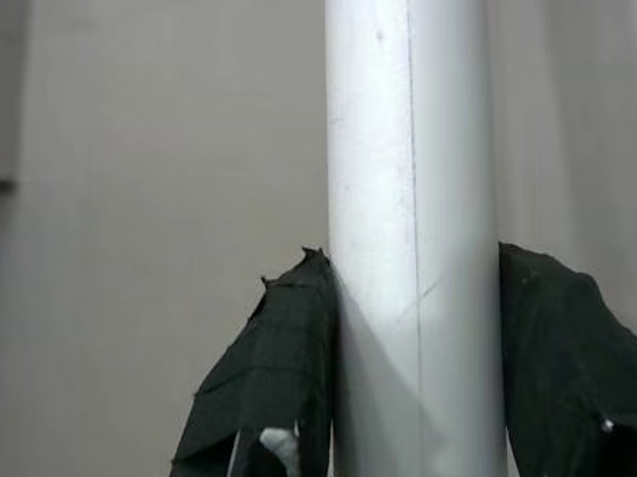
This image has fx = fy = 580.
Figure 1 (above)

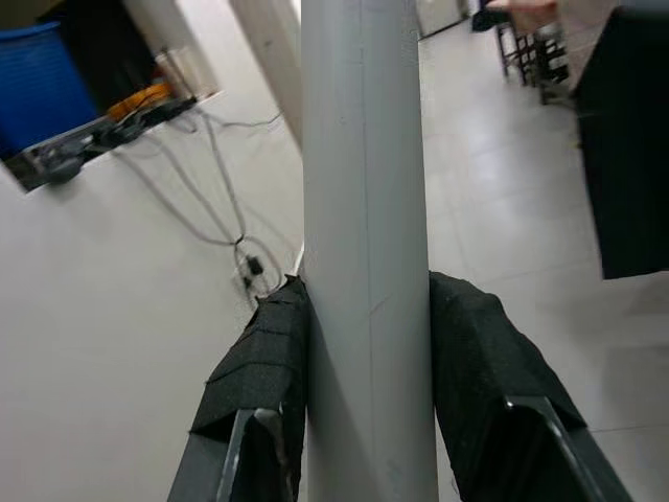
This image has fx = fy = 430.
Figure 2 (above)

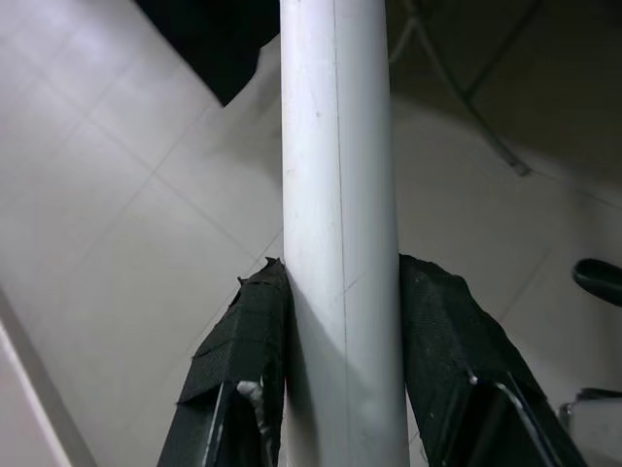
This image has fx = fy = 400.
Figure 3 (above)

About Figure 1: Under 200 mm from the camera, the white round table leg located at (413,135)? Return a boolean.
True
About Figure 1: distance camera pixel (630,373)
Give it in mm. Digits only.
63
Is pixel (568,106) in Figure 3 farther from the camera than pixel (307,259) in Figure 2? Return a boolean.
True
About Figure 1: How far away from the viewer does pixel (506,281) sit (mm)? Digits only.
86
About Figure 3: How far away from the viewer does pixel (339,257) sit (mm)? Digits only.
85
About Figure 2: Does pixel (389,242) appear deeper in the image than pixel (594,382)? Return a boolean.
False
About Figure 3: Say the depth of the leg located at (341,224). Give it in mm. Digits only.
87
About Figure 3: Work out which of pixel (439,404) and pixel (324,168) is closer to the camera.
pixel (439,404)
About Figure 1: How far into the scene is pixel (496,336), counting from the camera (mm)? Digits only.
85
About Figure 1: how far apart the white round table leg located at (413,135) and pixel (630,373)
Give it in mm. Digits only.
44
